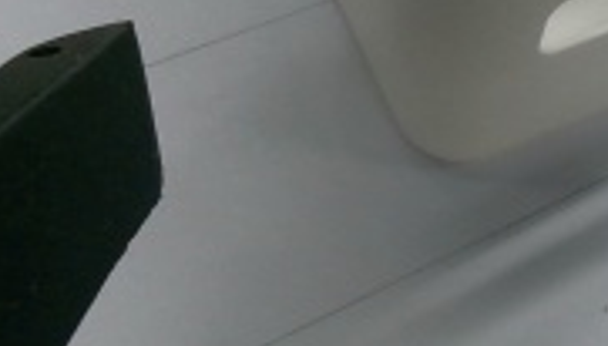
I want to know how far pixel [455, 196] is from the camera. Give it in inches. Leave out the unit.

7.6

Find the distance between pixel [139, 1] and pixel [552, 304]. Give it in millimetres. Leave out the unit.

155

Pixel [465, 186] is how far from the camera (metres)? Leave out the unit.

0.195

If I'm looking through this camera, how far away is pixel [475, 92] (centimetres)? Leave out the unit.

15.6

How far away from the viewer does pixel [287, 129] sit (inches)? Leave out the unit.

8.3

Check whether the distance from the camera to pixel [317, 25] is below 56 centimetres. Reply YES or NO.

YES

